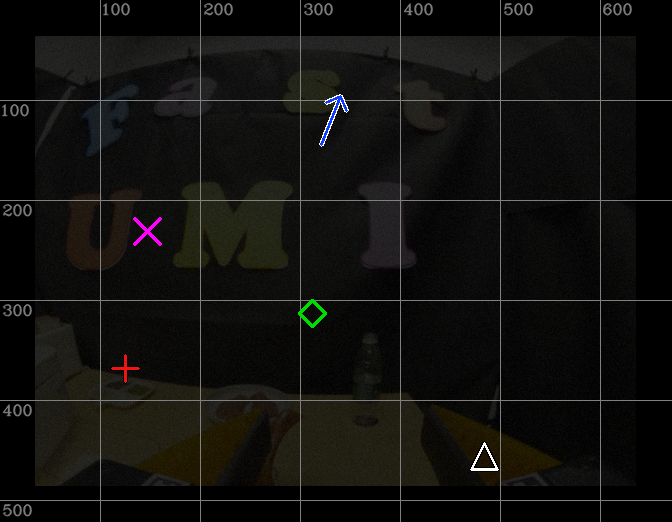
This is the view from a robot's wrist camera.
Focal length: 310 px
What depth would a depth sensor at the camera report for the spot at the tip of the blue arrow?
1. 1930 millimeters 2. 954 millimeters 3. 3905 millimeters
2. 954 millimeters
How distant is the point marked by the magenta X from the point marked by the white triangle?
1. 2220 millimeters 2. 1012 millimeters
2. 1012 millimeters
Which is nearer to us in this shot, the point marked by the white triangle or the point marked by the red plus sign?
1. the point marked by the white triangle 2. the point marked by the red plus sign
1. the point marked by the white triangle
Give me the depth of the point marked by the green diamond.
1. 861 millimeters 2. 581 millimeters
1. 861 millimeters
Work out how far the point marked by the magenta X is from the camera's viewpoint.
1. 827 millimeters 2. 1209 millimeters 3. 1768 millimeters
1. 827 millimeters
